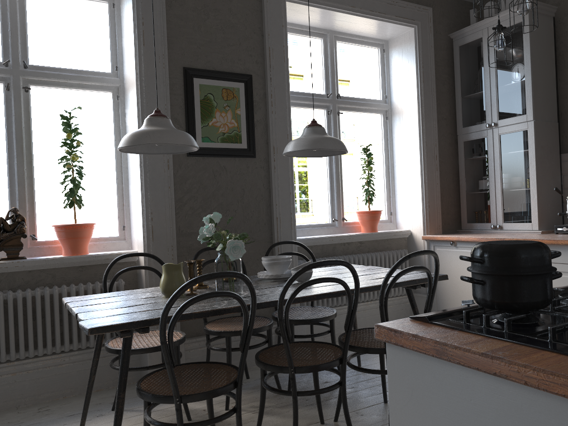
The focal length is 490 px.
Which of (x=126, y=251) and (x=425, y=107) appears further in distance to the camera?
(x=425, y=107)

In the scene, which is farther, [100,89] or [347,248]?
[347,248]

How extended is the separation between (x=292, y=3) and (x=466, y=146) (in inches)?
81.0

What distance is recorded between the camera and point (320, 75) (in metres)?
8.73

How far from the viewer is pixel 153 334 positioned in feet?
9.72

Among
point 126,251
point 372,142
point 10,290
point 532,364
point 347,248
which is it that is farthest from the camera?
point 372,142

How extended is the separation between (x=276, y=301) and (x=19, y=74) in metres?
2.38

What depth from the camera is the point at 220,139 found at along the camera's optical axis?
3.56 m

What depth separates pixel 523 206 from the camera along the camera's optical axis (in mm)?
4079

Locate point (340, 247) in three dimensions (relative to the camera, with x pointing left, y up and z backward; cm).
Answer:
(-50, -30, -432)

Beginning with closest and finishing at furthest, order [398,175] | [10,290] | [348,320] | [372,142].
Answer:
1. [348,320]
2. [10,290]
3. [398,175]
4. [372,142]

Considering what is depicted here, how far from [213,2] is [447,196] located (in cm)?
270

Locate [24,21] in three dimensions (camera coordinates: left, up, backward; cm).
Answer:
(171, 127, -335)

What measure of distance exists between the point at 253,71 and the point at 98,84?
3.61 feet

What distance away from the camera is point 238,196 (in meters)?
3.63

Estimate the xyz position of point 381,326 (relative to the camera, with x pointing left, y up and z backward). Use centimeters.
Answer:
(-22, -26, -113)

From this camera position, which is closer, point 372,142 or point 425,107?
point 425,107

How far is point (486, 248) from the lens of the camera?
107cm

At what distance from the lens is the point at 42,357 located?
124 inches

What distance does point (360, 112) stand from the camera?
4684 millimetres

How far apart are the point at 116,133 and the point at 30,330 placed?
1433 millimetres

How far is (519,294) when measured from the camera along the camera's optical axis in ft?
3.36

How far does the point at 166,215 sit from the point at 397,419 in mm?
2510
